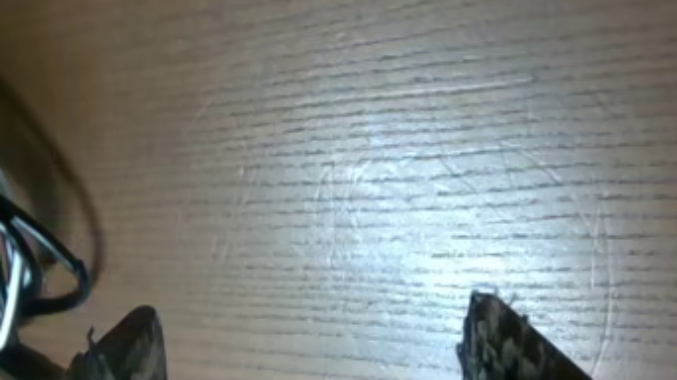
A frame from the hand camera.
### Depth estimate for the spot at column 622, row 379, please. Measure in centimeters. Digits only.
20.4

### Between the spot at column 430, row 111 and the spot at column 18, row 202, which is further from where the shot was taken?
spot at column 18, row 202

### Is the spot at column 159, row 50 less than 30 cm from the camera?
Yes.

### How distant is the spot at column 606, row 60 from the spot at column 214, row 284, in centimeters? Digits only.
14.6

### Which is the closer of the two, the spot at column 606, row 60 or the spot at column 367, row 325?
spot at column 606, row 60

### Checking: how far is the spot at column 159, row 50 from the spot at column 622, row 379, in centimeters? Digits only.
17.3

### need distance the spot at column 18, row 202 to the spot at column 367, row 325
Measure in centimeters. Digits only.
13.7

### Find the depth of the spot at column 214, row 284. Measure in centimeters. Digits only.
23.0

